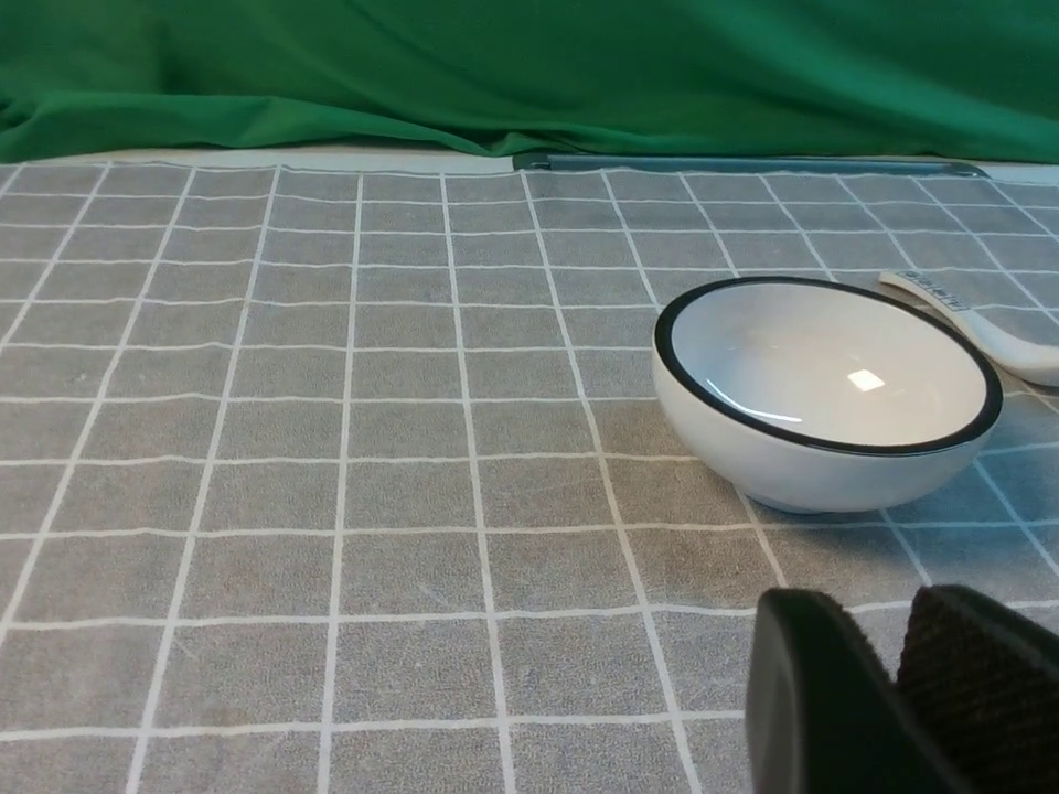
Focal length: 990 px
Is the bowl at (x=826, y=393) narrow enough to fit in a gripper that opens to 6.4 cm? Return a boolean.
False
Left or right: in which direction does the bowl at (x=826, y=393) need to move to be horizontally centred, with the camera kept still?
Left
